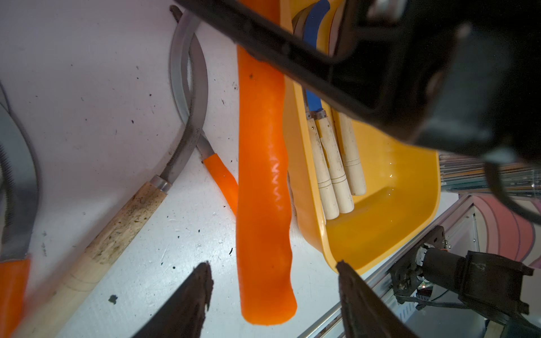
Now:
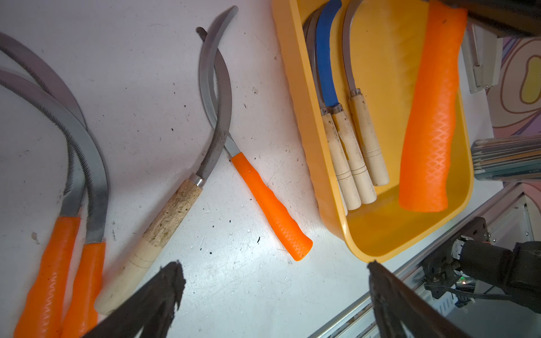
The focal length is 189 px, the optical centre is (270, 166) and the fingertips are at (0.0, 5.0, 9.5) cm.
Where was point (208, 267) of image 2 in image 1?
[169, 284]
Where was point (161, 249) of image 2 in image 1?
[109, 266]
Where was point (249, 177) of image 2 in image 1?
[223, 181]
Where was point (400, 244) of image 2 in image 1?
[376, 255]
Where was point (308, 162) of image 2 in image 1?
[289, 169]
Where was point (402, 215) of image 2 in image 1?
[376, 226]
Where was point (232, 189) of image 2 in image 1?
[203, 194]
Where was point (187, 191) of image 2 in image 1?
[147, 197]
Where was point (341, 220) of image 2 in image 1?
[320, 228]
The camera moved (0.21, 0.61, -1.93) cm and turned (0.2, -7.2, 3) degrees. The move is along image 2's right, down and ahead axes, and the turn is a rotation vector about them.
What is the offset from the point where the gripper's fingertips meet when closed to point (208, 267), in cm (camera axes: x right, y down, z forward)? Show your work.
Same point in image 1: (169, 284)
Lens distortion: small
Without the rotation = (169, 284) rotated by (-0.2, 7.2, -3) degrees = (203, 283)
Shift in y = 283 − 267 = 16 px
Pixels from centre = 283 − 166 = 117 px
Depth = (focal length × move down − pixels from centre × move ahead) / shift = (189 × 0.61 − 117 × (-1.93)) / 16 = (115.29 − (-225.81)) / 16 = 341.1 / 16 = 21.3 cm
Right of the camera ≈ -7.1 cm
Down from the camera ≈ 10.7 cm
From the fingertips = (right, down, depth) − fingertips = (-7.1, 10.7, 21.3) − (0.0, 5.0, 9.5) = (-7.1, 5.7, 11.8) cm
If I closed now, would that point be between the fingertips? no
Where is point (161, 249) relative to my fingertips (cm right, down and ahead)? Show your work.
Same point in image 1: (109, 266)
Lens distortion: small
Without the rotation = (109, 266) rotated by (-0.2, 7.2, -3) degrees = (151, 265)
Shift in y = 265 − 249 = 16 px
Pixels from centre = 265 − 166 = 99 px
Depth = (focal length × move down − pixels from centre × move ahead) / shift = (189 × 0.61 − 99 × (-1.93)) / 16 = (115.29 − (-191.07)) / 16 = 306.36 / 16 = 19.1 cm
Right of the camera ≈ -11.0 cm
Down from the camera ≈ 7.9 cm
From the fingertips = (right, down, depth) − fingertips = (-11.0, 7.9, 19.1) − (0.0, 5.0, 9.5) = (-11.0, 2.9, 9.6) cm
If I closed now, would that point be between the fingertips? no
